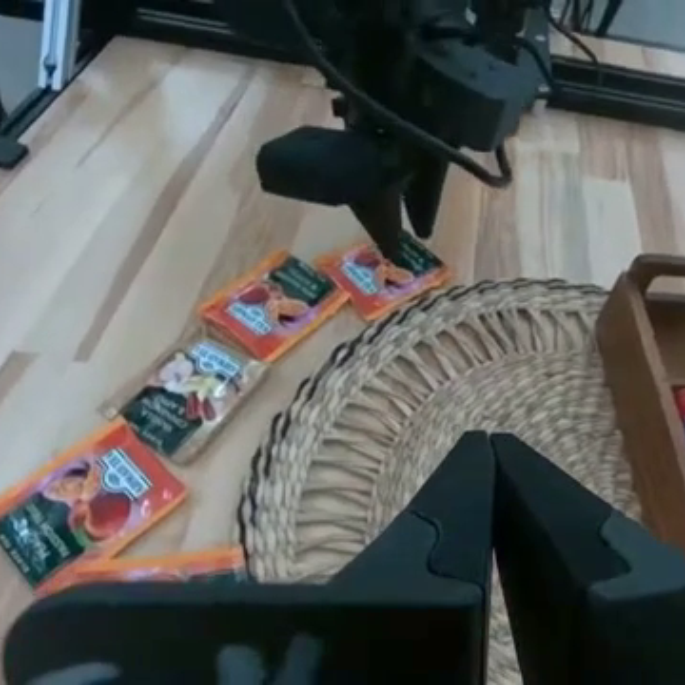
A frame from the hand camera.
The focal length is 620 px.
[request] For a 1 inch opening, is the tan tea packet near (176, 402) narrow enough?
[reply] No.
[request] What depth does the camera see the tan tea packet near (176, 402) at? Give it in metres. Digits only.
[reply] 0.344
